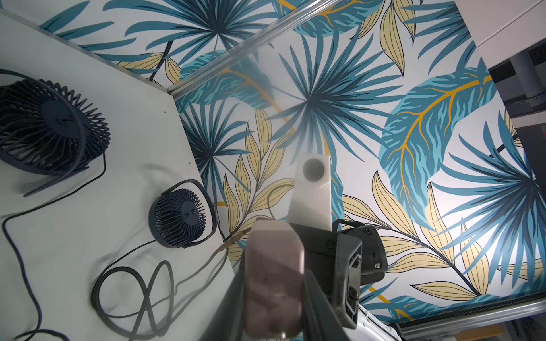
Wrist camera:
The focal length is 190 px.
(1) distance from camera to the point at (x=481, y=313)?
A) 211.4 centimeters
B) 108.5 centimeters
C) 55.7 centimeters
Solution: C)
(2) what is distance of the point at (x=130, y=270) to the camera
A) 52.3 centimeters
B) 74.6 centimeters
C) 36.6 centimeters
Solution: C)
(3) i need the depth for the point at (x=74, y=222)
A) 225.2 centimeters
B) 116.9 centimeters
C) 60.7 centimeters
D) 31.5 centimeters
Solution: D)
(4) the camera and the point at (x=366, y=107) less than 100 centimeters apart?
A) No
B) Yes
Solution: B)
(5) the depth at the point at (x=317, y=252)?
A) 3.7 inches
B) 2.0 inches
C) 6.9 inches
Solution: C)
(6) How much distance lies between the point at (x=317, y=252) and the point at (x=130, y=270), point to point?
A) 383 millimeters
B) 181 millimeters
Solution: A)
